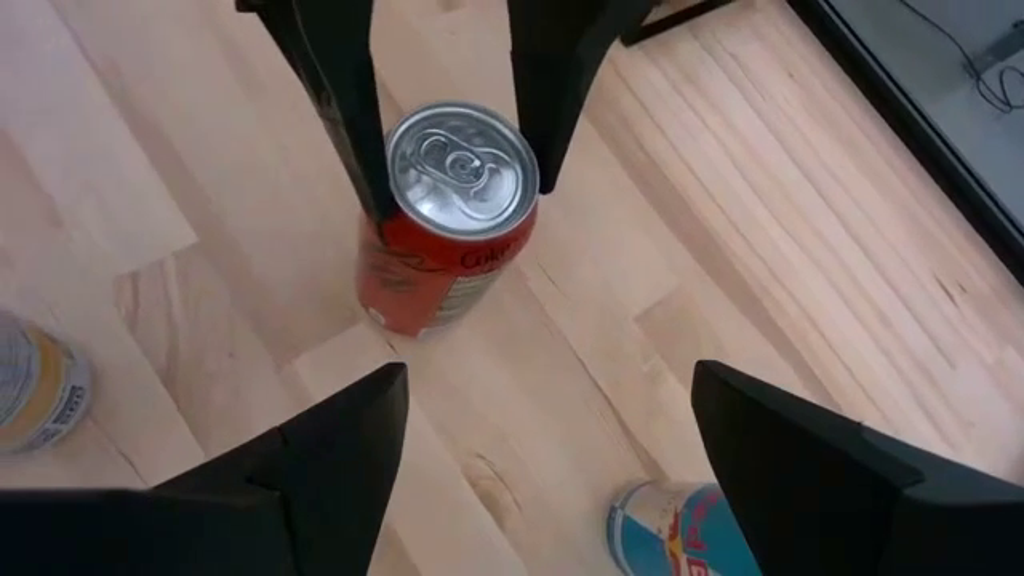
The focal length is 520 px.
To grasp the lid seen at (460, 157), what opening width is needed? Use inches. Round it.
Answer: My estimate is 2 inches.
What's the depth of the can seen at (439, 250) in this frame? Use inches. Round it.
Answer: I'd say 7 inches.
How far back from the lens is the lid seen at (460, 157)? Use inches. Round it.
Answer: It's about 7 inches away.
